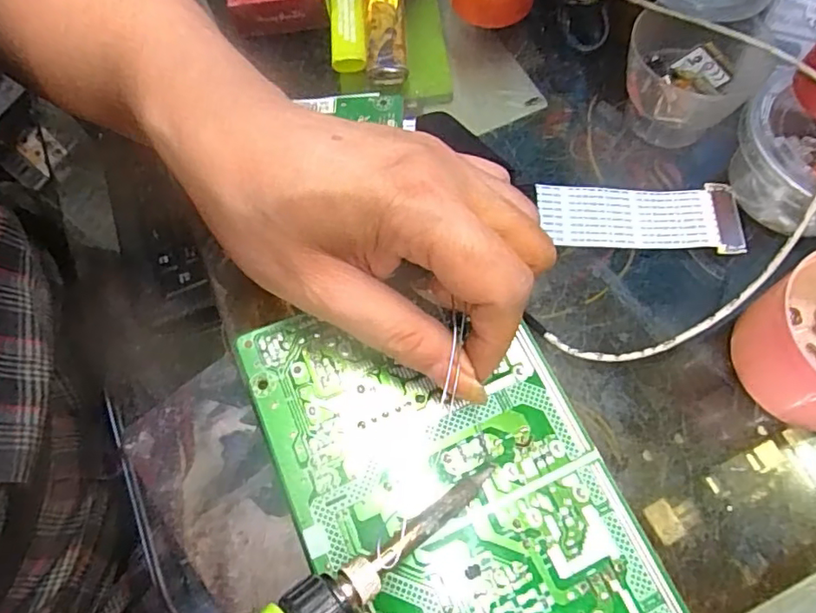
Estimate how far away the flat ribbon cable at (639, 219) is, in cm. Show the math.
Edges: (539, 220), (741, 220)
Real size ≈ 9.9 cm
Size in pixels = 741 - 539 = 202 px
Focal length ≈ 570 px
Depth = focal length * real size / size in pixels = 570 * 9.9 / 202 = 27.9 cm
